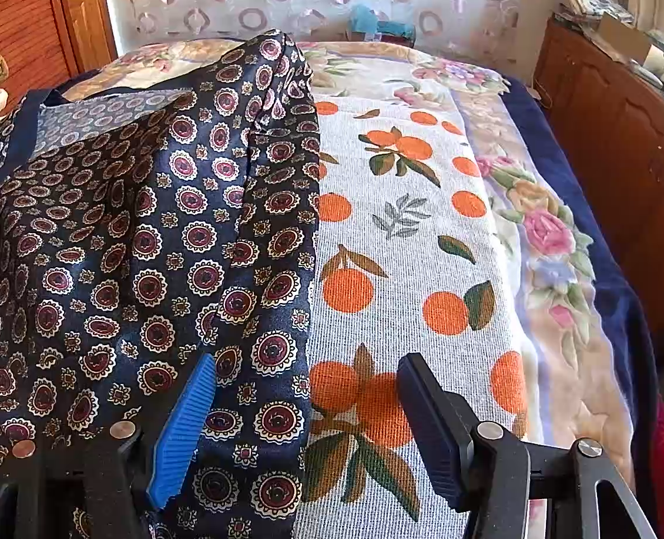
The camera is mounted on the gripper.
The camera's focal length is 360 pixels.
How far from the camera would you say point (414,464) is in m? Tell me briefly.
Answer:
Point (414,464) is at a depth of 0.11 meters.
Need to know the nearer one: point (78,78) or point (385,38). Tell me briefly.
Answer:
Looking at point (78,78) and point (385,38), what sits nearer the lens is point (78,78).
how far between point (78,78) and point (127,21)
In m, please. Tell me briefly.
Answer:
The direct distance between point (78,78) and point (127,21) works out to 1.10 meters.
Work out whether point (163,9) or point (409,277) is the more distant one. Tell me briefly.
Answer:
Of point (163,9) and point (409,277), the more distant from the viewpoint is point (163,9).
how far is it point (385,38) to point (163,9)
In m, please. Tell me briefly.
Answer:
A straight line from point (385,38) to point (163,9) would be 1.22 meters long.
Could you tell me how far apart point (414,464) and point (409,277) really are in m? Tell me briefly.
Answer:
Going straight from point (414,464) to point (409,277) covers 0.08 meters.
